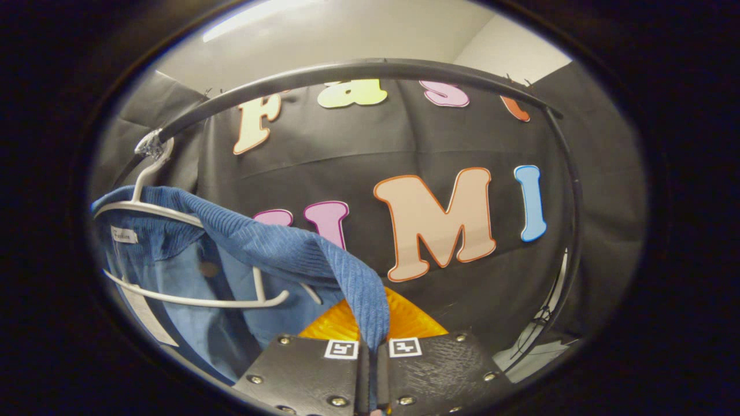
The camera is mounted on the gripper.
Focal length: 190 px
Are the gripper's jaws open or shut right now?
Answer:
They look nearly closed, with blue fabric pinched between them.
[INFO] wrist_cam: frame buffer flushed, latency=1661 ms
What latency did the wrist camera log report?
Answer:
1661 ms
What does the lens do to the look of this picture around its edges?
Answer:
It gives a wide, fisheye-style view that curves straight lines and fades to black around the edges.
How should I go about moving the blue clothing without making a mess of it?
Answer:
Hold the fabric firmly but gently and move it slowly, so it doesn't snag on the hanger or get stretched.
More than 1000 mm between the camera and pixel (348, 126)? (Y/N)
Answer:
N.
